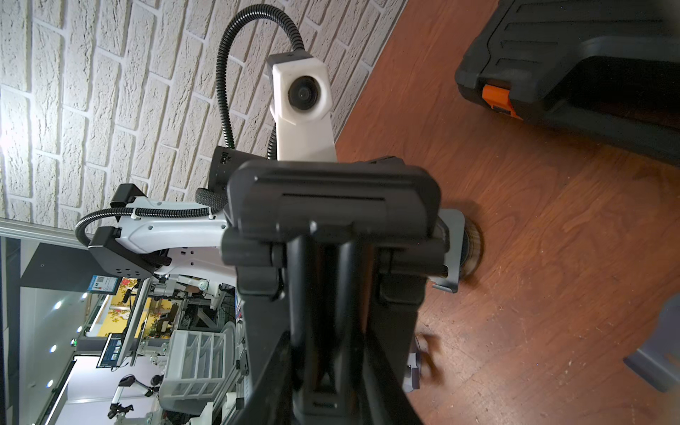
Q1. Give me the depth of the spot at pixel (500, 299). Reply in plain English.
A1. It's 26.7 cm away.

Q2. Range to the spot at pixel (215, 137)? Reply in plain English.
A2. Estimated at 68.1 cm.

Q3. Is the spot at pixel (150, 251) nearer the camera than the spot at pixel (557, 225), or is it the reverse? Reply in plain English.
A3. The spot at pixel (557, 225) is in front.

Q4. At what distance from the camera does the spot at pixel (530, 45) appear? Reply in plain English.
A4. Estimated at 22.7 cm.

